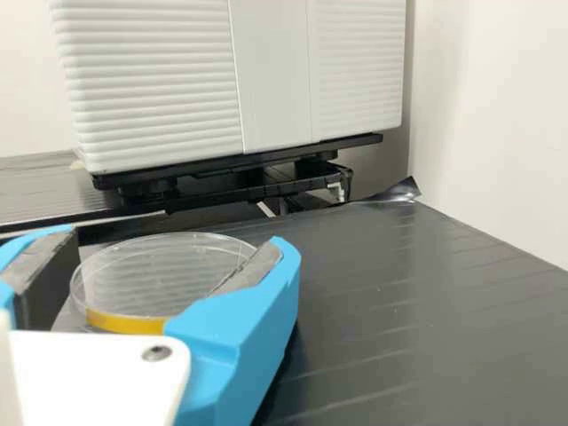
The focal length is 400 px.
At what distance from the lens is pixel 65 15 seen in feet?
0.849

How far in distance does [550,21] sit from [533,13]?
16 millimetres

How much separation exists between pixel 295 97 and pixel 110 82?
5.85 inches

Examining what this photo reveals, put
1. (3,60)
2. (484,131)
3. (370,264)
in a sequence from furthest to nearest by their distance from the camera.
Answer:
(3,60) > (484,131) > (370,264)

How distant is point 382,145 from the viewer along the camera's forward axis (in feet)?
1.594

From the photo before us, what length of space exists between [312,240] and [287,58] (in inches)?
6.75

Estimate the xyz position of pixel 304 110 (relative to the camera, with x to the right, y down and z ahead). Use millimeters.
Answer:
(19, -92, 358)

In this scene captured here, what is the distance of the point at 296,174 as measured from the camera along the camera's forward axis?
42.9cm

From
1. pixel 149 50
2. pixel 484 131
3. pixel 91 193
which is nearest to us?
pixel 149 50

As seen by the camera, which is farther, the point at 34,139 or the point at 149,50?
the point at 34,139

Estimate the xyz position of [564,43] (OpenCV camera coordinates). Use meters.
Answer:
(0.203, -0.123, 0.287)

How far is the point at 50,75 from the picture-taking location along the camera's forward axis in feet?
2.654

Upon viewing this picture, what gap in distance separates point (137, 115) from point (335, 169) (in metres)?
0.210

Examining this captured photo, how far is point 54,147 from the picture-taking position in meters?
0.847

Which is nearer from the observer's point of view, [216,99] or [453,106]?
[216,99]

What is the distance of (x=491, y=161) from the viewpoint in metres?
0.365

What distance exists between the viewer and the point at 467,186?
396mm

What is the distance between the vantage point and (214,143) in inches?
12.90

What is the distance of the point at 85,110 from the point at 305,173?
0.222m

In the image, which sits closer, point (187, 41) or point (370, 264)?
point (370, 264)

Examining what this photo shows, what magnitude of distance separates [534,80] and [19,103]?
889 millimetres

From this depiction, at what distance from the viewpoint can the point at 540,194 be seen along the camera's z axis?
329mm

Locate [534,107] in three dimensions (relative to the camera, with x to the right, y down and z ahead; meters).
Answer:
(0.198, -0.083, 0.318)
